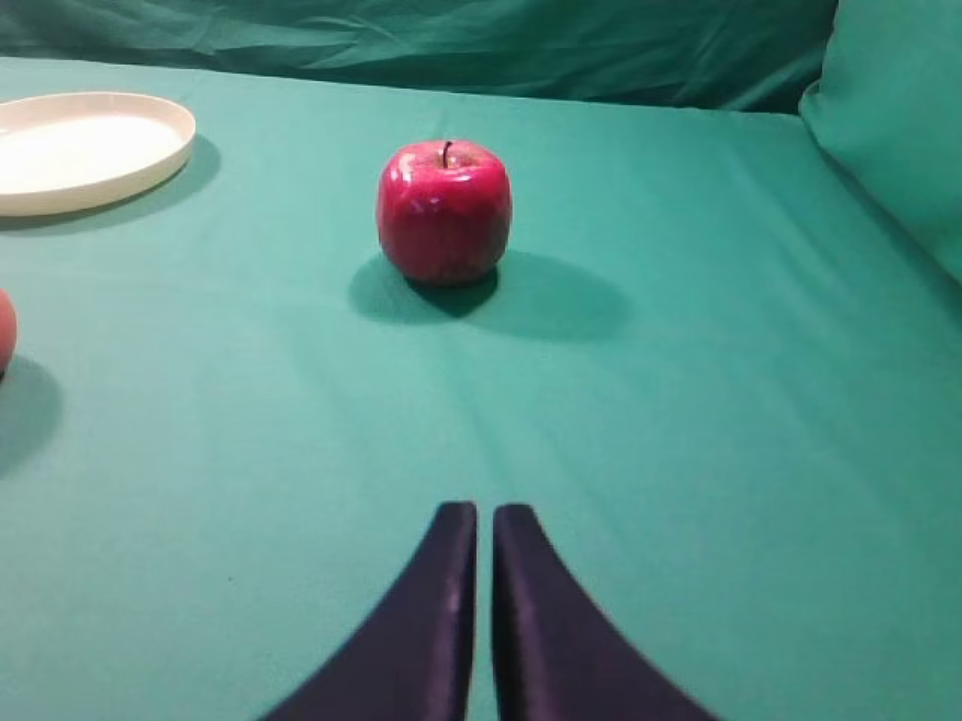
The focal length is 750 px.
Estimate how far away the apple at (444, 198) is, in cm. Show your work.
True size ≈ 7.6 cm
Endpoints: (444, 141), (444, 284)
Apparent size = 284 - 141 = 143 px
Distance = focal length × true size / apparent size = 750 × 7.6 / 143 = 39.9 cm
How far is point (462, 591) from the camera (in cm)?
9.2
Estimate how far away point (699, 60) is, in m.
0.692
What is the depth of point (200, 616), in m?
0.256
